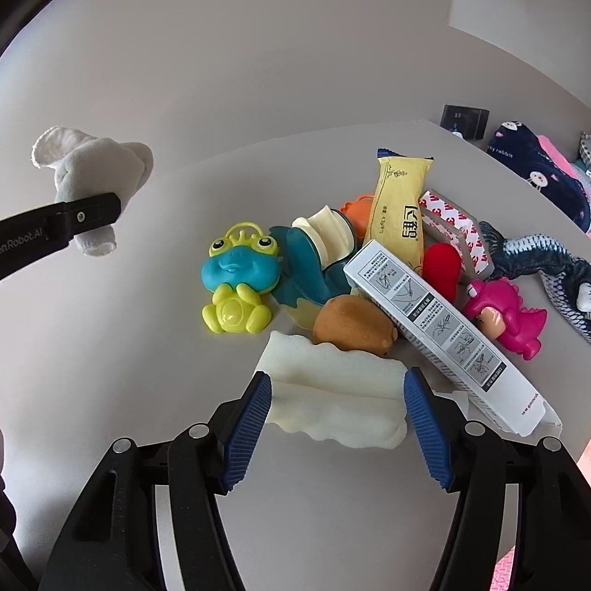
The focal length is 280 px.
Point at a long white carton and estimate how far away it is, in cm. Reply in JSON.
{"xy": [450, 341], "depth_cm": 13.8}
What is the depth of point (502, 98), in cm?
46.9
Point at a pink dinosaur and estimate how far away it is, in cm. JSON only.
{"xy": [523, 325], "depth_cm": 15.5}
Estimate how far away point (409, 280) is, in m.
0.148
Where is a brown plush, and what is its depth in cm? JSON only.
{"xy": [351, 323], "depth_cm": 14.5}
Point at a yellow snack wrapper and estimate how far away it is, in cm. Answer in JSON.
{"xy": [394, 222], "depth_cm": 18.3}
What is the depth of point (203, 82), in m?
0.224
